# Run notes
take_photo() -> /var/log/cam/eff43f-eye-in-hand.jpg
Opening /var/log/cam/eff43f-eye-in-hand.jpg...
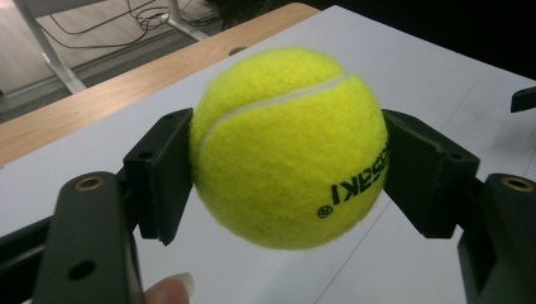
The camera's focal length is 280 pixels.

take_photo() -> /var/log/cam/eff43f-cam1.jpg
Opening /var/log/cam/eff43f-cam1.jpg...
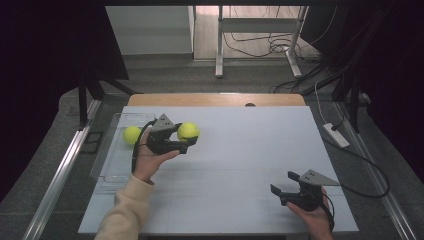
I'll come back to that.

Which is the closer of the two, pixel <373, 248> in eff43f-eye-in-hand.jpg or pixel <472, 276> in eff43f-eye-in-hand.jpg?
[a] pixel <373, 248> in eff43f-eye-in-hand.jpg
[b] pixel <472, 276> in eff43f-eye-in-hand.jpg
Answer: b
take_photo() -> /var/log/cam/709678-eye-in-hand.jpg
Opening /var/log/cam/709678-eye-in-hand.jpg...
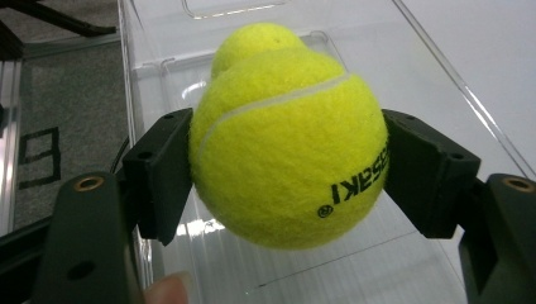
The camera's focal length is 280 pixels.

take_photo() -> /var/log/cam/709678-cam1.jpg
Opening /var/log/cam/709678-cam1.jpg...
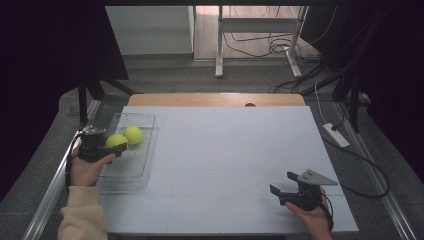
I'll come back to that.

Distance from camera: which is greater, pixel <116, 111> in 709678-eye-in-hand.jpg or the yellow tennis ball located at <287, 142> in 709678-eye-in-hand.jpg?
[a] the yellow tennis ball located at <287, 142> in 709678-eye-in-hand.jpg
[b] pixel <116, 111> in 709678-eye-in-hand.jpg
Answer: b
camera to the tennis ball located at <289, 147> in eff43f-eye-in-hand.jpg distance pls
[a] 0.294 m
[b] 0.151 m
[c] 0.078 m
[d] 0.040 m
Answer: c
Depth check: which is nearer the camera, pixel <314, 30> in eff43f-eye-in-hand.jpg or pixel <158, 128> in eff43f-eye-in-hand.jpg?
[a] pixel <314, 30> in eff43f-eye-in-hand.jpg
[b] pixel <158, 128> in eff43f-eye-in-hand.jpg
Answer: b
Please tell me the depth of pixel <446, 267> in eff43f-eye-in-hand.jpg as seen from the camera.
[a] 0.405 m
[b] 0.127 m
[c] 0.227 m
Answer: c
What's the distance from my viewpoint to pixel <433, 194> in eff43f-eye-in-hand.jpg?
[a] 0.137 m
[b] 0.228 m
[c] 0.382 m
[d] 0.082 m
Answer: d
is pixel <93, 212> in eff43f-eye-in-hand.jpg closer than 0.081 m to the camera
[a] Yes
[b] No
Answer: a
